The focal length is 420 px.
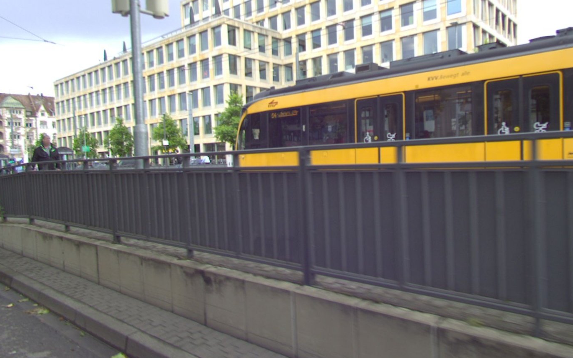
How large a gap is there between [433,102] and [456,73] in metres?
2.54

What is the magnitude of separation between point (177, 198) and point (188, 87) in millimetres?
58463

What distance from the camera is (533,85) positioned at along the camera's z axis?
8.69 meters

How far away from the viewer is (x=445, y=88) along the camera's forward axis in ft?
32.6

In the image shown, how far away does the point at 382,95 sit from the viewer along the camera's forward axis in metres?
11.1

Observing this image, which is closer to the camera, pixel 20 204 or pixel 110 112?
pixel 20 204

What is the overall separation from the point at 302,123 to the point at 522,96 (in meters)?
7.31

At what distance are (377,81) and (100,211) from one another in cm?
829

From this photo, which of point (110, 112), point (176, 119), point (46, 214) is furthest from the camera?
point (110, 112)

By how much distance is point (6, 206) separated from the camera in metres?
7.56

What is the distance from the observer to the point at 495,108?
9.26m

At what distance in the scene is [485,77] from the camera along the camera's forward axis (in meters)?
9.29

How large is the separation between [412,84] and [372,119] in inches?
54.6

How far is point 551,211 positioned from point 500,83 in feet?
27.5

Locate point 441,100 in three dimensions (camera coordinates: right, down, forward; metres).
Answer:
(4.04, -1.98, 10.65)

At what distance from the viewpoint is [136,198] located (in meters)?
4.38

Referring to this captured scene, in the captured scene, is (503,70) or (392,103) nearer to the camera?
(503,70)

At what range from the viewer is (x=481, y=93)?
455 inches

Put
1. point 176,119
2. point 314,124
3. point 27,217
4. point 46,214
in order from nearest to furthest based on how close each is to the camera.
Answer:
point 46,214, point 27,217, point 314,124, point 176,119

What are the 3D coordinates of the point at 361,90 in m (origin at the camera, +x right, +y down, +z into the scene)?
(2.09, -2.41, 11.53)

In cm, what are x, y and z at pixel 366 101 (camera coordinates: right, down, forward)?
(221, -210, 1147)

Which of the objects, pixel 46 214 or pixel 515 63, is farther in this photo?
pixel 515 63

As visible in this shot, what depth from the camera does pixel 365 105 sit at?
37.6 feet
